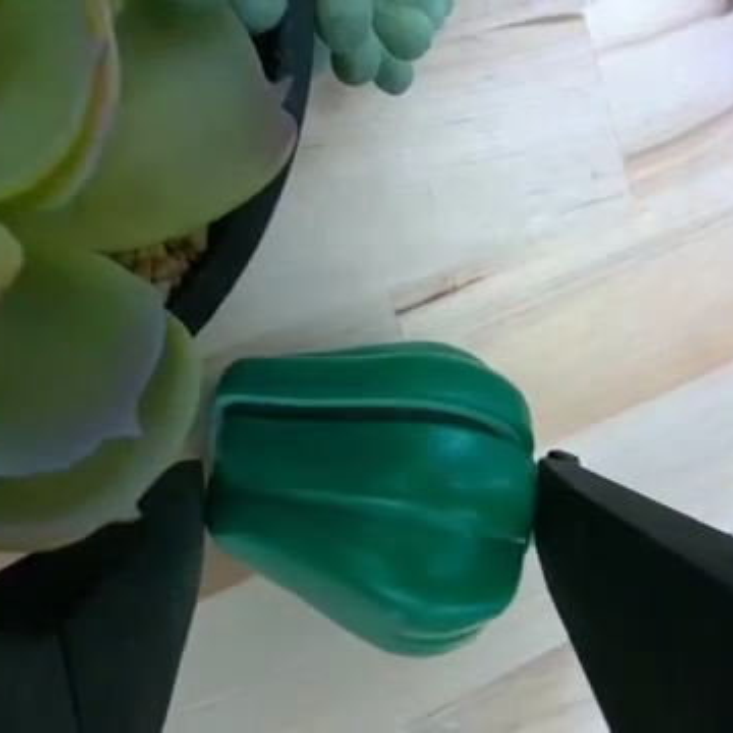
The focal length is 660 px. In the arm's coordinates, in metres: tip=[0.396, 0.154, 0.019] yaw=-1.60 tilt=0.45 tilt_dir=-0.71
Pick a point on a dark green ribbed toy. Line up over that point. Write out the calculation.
Dark green ribbed toy: pixel (369, 489)
Going straight down, the gripper lands at: (364, 488)
Offset right in the image: about -0.005 m
Offset up in the image: about 0.002 m
Image right, in the arm's axes = (cos(yaw), sin(yaw)) = (cos(-1.60), sin(-1.60)) = (-0.029, -1.000)
Image up, in the arm's axes = (-sin(yaw), cos(yaw)) = (1.000, -0.029)
Move = offset right * image right + offset up * image up = -0.005 * (-0.029, -1.000) + 0.002 * (1.000, -0.029) = (0.002, 0.005) m
Target = tip + move = (0.396, 0.154) + (0.002, 0.005) = (0.398, 0.159) m
Length of the move = sqrt(0.002^2 + 0.005^2) = 0.005 m
Lined up before moving (within 0.02 m)? 0.005 < 0.02, so yes
